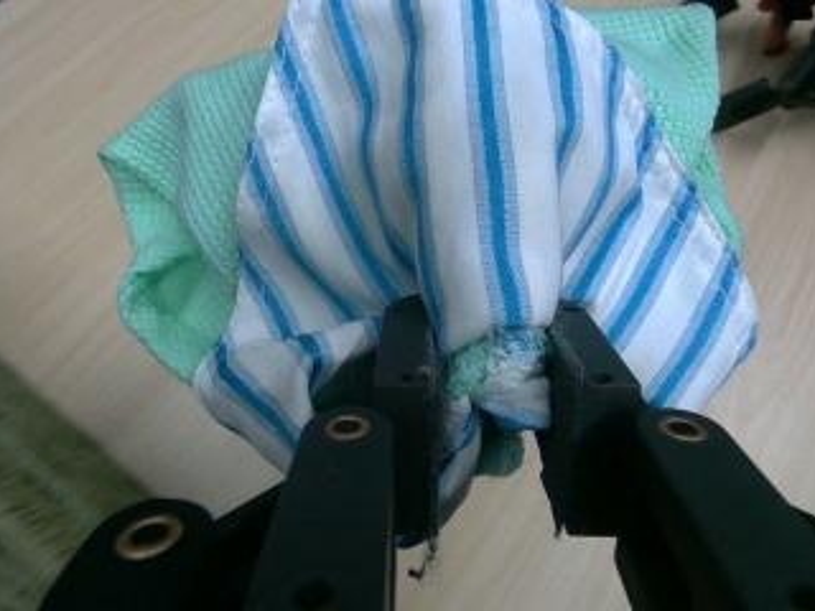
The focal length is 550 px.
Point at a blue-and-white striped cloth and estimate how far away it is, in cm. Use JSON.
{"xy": [464, 176], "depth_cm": 8.7}
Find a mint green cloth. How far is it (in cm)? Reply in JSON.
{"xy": [171, 159], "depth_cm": 14.1}
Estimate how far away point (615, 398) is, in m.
0.075
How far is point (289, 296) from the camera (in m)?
0.113
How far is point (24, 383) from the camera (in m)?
0.265
